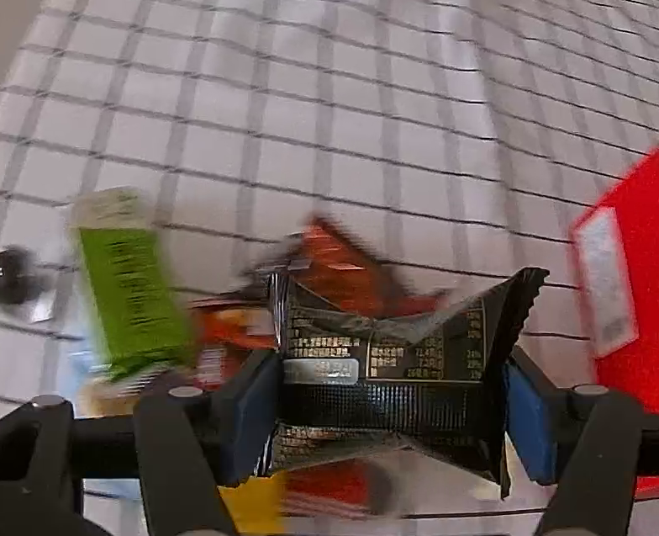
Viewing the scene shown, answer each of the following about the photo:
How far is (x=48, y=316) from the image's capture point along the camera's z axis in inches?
12.04

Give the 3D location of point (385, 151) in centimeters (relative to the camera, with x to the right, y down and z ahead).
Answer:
(3.8, -8.0, 42.6)

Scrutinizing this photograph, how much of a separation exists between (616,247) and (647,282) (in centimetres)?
4.3

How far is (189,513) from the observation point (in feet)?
0.229

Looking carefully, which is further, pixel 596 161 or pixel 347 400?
pixel 596 161

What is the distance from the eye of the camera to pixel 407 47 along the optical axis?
0.488m

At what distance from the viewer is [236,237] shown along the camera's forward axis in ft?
1.185

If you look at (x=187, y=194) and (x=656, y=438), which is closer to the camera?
(x=656, y=438)

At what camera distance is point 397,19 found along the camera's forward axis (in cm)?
49.8

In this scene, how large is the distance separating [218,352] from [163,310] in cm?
3.5

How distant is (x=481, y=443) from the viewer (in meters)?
0.134

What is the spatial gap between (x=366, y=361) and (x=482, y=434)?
0.101 ft

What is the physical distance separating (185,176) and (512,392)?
0.286 m

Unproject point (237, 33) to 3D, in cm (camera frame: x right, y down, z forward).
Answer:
(-7.0, -17.0, 43.7)

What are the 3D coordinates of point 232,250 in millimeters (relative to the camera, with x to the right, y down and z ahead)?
(-56, -10, 357)

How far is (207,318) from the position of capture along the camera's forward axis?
308 millimetres

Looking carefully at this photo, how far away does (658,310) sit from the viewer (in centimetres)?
33.9

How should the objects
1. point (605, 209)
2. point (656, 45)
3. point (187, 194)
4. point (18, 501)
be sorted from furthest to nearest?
point (656, 45)
point (605, 209)
point (187, 194)
point (18, 501)

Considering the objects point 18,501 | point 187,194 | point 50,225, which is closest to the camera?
point 18,501

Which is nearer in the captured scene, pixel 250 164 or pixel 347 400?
pixel 347 400

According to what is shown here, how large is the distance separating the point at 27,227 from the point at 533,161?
1.196ft

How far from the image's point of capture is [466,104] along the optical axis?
0.472 meters

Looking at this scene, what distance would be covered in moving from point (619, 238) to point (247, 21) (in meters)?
0.311
